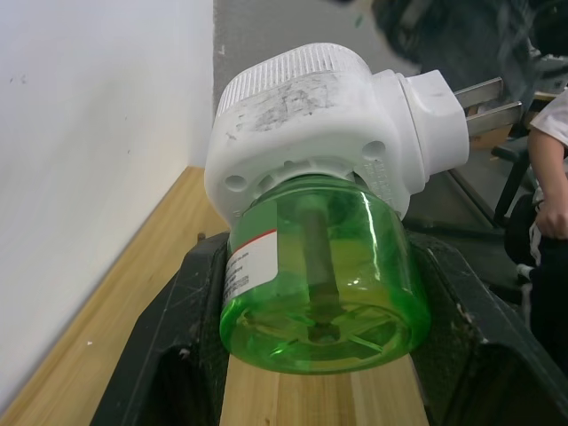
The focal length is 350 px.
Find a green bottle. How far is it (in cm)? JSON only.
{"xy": [324, 296], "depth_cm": 6.0}
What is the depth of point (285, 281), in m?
0.062
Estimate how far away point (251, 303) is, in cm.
6.3
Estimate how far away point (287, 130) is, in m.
0.080
